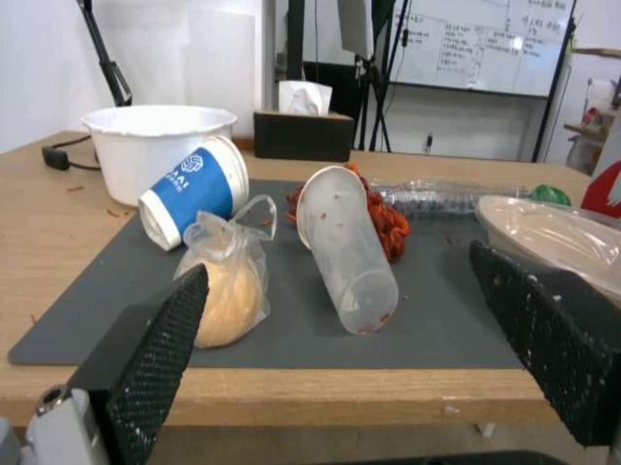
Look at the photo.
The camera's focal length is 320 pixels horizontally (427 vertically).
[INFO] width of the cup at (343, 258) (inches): 2.6
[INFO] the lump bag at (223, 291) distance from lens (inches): 10.2
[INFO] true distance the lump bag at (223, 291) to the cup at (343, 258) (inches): 4.2
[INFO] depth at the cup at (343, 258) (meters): 0.286
